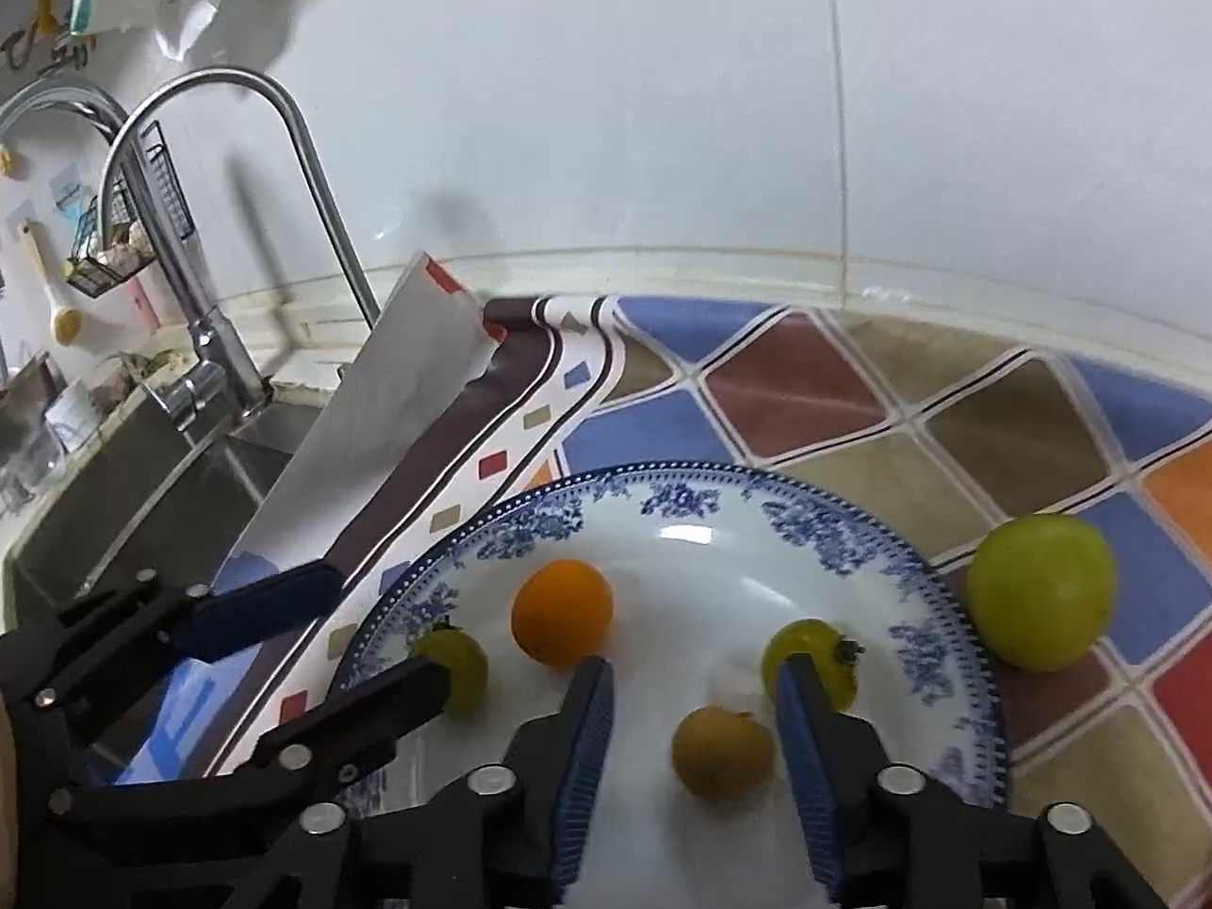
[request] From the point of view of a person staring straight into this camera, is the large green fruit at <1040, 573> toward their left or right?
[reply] left
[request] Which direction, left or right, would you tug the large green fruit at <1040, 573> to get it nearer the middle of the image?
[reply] left
